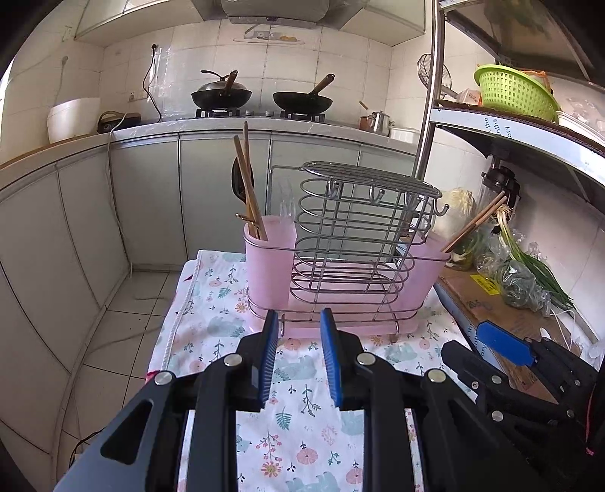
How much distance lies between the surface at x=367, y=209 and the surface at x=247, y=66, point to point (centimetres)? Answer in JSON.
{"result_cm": 117.3}
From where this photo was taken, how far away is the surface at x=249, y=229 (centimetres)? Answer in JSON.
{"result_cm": 25.2}
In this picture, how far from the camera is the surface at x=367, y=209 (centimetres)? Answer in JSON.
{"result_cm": 112.3}
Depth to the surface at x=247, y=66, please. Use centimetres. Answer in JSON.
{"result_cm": 107.3}
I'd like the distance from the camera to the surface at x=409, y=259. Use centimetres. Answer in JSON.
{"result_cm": 28.4}
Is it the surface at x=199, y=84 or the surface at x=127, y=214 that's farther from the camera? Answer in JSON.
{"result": "surface at x=199, y=84"}
